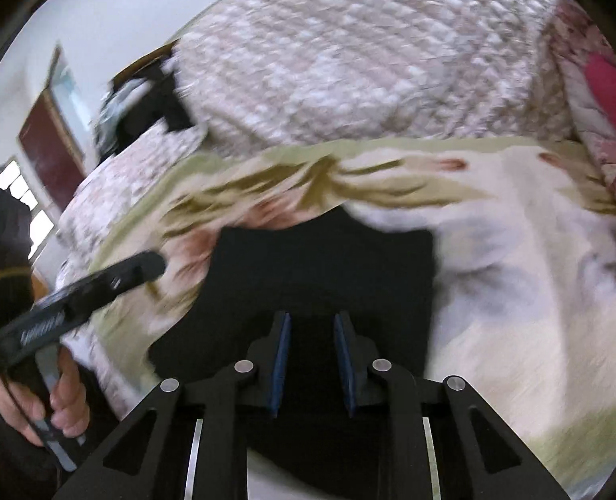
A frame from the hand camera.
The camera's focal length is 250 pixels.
Question: Does the spot at (369,99) appear closer to the camera than the spot at (152,418) in this picture? Reply YES or NO.
Answer: NO

Question: Where along the depth axis is the spot at (330,270), counting from the camera?
Answer: 196 mm

Question: Looking at this photo, is the spot at (364,375) farther from the camera than the spot at (137,382)? Reply YES or NO.
Answer: NO

Question: depth of the spot at (493,111)
Answer: 291 mm

